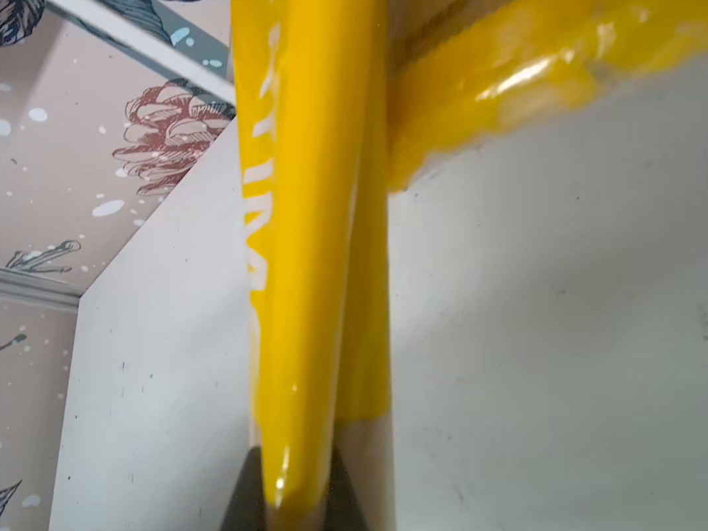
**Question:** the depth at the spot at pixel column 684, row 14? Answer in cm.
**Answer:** The spot at pixel column 684, row 14 sits about 8.4 cm away.

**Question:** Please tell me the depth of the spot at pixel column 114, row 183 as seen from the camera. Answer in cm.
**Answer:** Around 67.1 cm.

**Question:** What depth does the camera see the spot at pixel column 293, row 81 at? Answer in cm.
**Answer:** Roughly 7.0 cm from the viewpoint.

